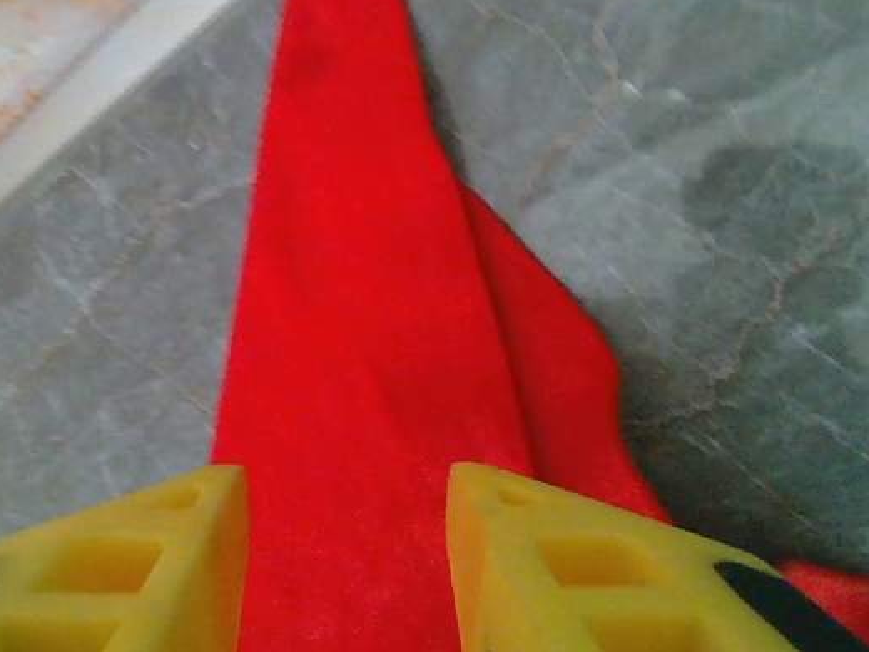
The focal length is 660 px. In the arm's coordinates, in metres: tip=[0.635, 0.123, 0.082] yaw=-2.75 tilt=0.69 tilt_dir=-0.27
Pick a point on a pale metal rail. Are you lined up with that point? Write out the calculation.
Pale metal rail: pixel (122, 59)
Going straight down, the gripper lands at: (481, 405)
Error right in the image ≈ -0.116 m
Error up in the image ≈ 0.087 m
Image right, in the arm's axes = (cos(yaw), sin(yaw)) = (cos(-2.75), sin(-2.75)) = (-0.924, -0.382)
Image up, in the arm's axes = (-sin(yaw), cos(yaw)) = (0.382, -0.924)
Move = error right * image right + error up * image up = -0.116 * (-0.924, -0.382) + 0.087 * (0.382, -0.924) = (0.140, -0.036) m
Target = tip + move = (0.635, 0.123) + (0.140, -0.036) = (0.775, 0.087) m
Length of the move = sqrt(0.140^2 + (-0.036)^2) = 0.145 m
Lined up (within 0.02 m)? 0.145 >= 0.02, so no
